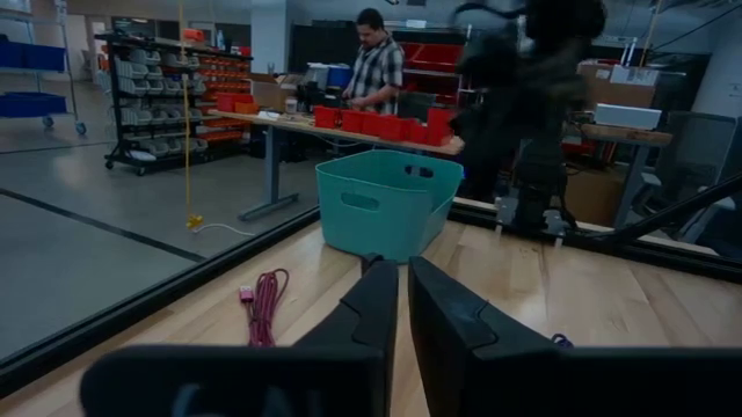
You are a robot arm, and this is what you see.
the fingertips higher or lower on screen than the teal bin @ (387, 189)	lower
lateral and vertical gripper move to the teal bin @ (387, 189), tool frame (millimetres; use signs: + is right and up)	7, -86
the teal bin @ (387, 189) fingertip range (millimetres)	392
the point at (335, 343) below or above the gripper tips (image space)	below
